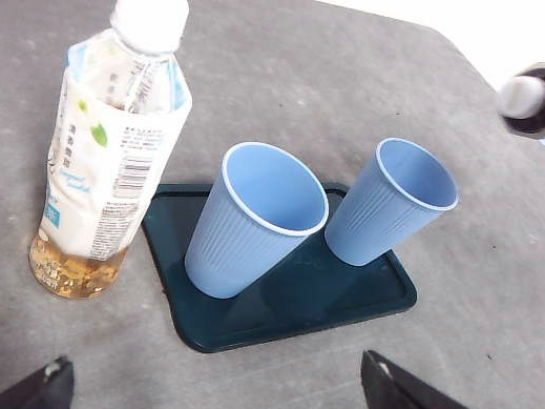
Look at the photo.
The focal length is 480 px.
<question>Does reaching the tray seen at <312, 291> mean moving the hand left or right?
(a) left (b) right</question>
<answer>b</answer>
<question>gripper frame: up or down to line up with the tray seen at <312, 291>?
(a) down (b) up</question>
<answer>a</answer>
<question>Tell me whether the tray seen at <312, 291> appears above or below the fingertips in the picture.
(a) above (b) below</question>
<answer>a</answer>
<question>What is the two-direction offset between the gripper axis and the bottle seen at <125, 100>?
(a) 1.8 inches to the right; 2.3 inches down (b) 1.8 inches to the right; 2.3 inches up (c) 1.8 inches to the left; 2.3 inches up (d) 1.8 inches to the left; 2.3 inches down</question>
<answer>c</answer>
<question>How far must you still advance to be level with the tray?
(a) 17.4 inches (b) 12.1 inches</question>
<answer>b</answer>
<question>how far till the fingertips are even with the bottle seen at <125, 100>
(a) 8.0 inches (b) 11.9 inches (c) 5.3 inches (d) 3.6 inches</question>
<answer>c</answer>
